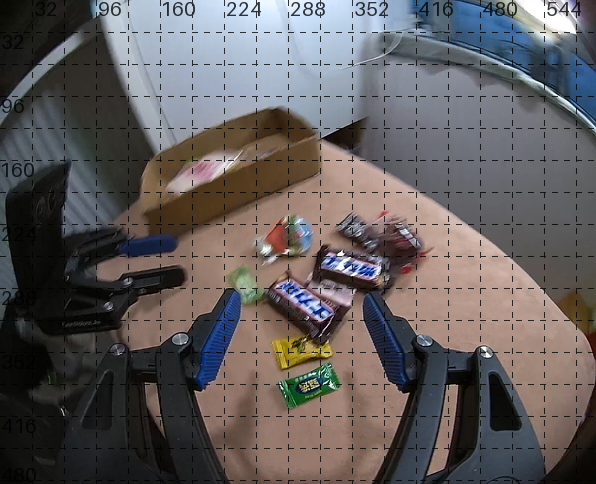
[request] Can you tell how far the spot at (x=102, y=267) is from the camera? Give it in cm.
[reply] 29.1
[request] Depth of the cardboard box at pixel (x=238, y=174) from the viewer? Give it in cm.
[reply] 27.7
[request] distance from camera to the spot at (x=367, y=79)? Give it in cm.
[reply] 64.1
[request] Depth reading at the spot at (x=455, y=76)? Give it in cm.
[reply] 41.4
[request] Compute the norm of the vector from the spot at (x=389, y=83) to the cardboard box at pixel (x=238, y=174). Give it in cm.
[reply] 65.9
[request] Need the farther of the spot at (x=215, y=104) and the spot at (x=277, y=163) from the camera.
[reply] spot at (x=215, y=104)
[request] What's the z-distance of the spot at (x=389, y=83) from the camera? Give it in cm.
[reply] 59.8
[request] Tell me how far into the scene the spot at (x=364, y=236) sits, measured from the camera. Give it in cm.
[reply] 25.3
